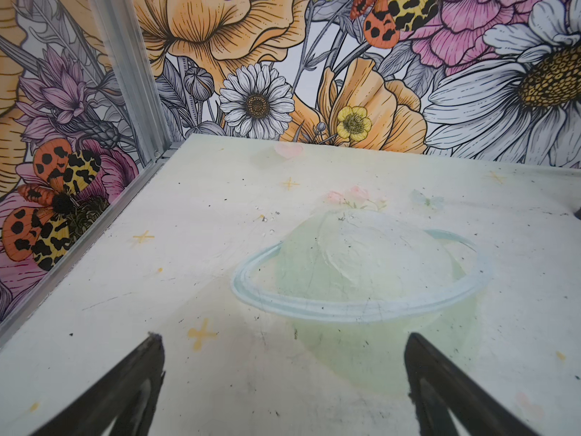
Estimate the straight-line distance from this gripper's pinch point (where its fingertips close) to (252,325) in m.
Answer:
0.127

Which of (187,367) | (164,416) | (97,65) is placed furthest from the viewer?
(97,65)

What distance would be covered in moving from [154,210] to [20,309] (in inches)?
6.33

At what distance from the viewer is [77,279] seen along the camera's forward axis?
0.772 feet

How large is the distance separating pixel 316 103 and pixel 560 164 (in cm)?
43.6

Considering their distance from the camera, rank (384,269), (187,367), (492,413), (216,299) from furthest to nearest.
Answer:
(384,269) → (216,299) → (187,367) → (492,413)

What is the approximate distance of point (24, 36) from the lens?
0.240 meters

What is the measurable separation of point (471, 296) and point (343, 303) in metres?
0.126

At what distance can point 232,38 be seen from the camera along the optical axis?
356 millimetres

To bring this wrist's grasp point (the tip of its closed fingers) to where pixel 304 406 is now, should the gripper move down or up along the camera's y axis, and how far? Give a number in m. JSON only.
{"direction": "down", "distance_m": 0.075}

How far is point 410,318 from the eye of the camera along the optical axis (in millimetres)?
224

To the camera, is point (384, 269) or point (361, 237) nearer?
point (384, 269)

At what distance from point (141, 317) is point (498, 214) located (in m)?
0.431

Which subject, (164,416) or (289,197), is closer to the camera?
(164,416)

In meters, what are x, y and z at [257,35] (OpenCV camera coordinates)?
(-0.049, -0.251, 0.351)

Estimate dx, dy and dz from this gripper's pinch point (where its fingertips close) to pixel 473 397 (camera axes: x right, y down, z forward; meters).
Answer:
(0.051, -0.003, -0.028)

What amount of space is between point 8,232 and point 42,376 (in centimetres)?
15.8

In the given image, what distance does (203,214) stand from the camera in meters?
0.307

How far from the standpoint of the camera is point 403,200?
1.121 feet

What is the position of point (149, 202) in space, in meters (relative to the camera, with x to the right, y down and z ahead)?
(-0.185, -0.019, 0.317)

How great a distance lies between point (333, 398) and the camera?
0.180m

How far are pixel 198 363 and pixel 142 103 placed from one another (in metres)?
0.396

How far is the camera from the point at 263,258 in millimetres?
263

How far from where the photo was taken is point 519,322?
227 mm

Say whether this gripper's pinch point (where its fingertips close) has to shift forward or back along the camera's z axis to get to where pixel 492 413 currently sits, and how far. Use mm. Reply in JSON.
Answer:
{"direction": "back", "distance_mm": 33}

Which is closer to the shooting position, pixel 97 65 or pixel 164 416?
pixel 164 416

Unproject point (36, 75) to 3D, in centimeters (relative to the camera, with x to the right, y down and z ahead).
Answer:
(-27.6, -14.5, 25.5)
